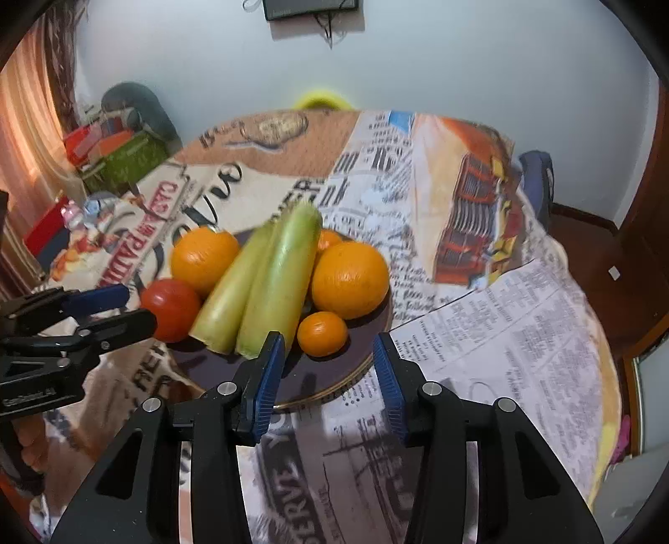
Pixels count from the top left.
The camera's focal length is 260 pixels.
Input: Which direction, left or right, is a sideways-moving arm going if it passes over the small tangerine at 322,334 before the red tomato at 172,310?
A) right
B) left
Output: B
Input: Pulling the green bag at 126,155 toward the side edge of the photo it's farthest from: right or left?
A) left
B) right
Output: B
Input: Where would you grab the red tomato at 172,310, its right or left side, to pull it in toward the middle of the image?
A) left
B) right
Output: B
